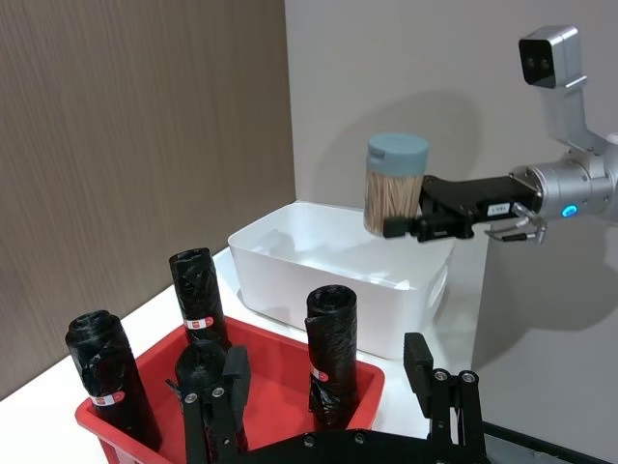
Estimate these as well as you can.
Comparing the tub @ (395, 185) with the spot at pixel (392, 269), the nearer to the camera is the tub @ (395, 185).
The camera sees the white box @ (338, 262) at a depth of 27.3 inches.
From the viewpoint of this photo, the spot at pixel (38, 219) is 18.1 inches away.
